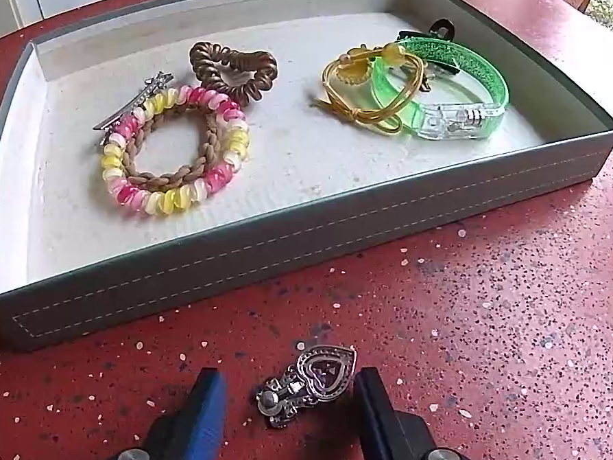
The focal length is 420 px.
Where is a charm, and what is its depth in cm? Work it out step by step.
Location: (320, 375)
Edges: (265, 417), (353, 349)
Size in pixels = √((353 - 265)² + (417 - 349)²) = 111 px
Real size ≈ 3.4 cm
Distance = focal length · real size / size in pixels = 420 · 3.4 / 111 = 12.9 cm
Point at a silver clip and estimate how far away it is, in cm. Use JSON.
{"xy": [107, 124], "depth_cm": 18.6}
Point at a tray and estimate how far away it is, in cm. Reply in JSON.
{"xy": [336, 199], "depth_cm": 12.4}
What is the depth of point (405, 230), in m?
0.16
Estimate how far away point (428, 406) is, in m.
0.12
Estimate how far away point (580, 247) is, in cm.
16.0
